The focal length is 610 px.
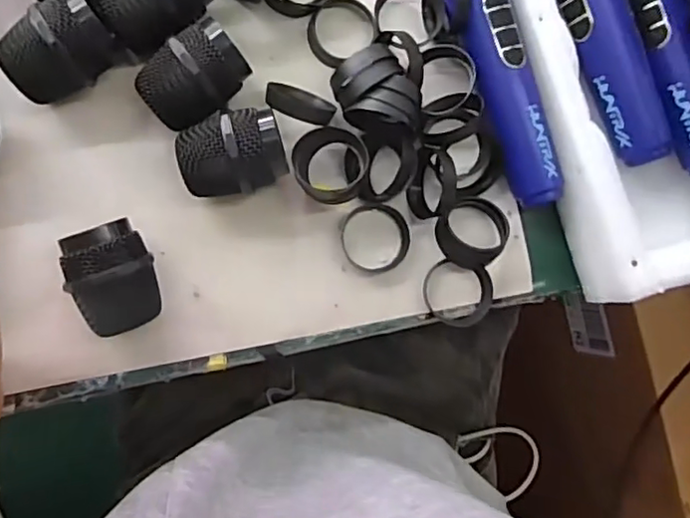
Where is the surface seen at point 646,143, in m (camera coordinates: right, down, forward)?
(0.184, -0.070, 0.385)

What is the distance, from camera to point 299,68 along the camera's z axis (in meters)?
0.388

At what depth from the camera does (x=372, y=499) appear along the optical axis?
1.200ft

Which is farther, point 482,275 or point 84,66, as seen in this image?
point 482,275

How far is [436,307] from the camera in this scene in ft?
1.298

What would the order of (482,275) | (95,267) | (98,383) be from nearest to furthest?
(95,267)
(98,383)
(482,275)

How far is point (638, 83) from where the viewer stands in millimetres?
383

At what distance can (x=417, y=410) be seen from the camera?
53.1cm

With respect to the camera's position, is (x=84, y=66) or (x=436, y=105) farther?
(x=436, y=105)

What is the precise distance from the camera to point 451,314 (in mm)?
400

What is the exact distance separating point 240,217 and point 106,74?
0.118 m

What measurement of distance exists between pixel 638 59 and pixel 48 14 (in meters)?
0.342

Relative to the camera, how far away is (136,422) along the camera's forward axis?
54.6 centimetres

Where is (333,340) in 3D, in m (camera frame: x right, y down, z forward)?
(-0.008, 0.051, 0.385)

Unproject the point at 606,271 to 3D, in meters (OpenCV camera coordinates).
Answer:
(0.161, 0.008, 0.389)

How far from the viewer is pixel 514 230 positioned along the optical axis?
40.9 cm

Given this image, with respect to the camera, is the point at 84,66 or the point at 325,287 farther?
the point at 325,287

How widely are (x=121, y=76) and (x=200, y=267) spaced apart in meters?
0.125

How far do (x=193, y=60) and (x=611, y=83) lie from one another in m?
0.249

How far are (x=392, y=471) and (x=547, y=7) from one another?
29.9cm

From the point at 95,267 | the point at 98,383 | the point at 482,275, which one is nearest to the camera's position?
the point at 95,267

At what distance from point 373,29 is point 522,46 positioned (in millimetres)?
92

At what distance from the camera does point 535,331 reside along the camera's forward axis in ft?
2.678
